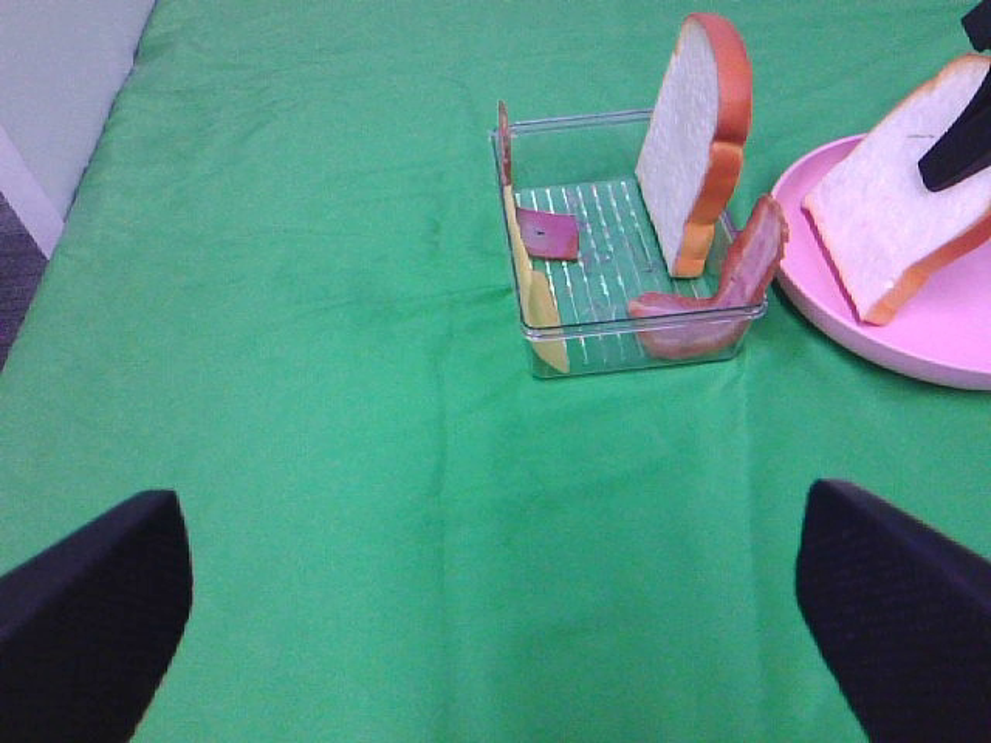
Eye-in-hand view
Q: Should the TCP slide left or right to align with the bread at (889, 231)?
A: Right.
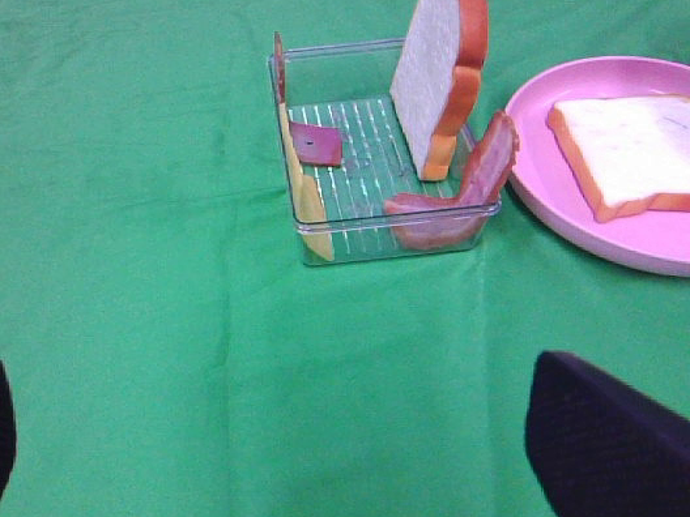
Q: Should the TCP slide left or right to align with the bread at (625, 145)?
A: Right.
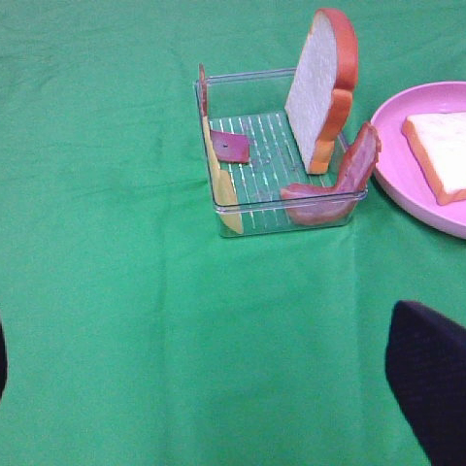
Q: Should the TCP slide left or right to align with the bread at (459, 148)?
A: Right.
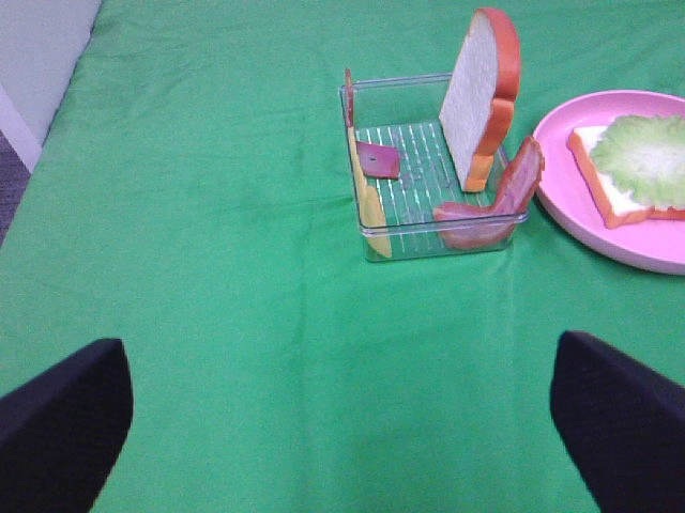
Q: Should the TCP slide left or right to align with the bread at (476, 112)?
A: Right.
